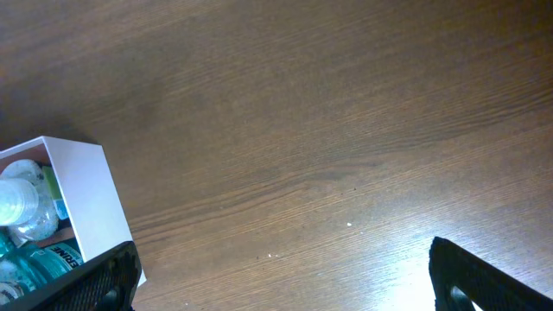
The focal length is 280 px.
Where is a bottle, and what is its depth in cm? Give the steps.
Position in the image: (29, 217)
Endpoints: (29, 160), (29, 239)
Apparent span = 239 - 160 = 79 px
Physical span ≈ 7.7 cm
Depth = focal length · physical span / apparent span = 280 · 7.7 / 79 = 27.3 cm
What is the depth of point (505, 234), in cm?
34.6
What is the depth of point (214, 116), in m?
0.373
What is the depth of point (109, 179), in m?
0.364
